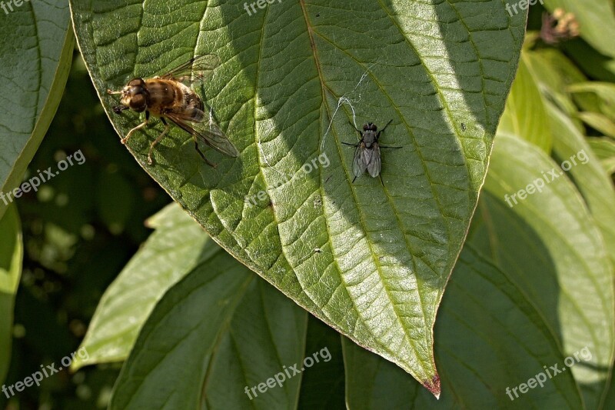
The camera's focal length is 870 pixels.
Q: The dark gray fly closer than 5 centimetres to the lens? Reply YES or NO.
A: NO
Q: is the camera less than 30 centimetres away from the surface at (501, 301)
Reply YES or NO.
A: YES
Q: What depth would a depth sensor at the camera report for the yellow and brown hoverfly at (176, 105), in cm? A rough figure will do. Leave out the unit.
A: 11
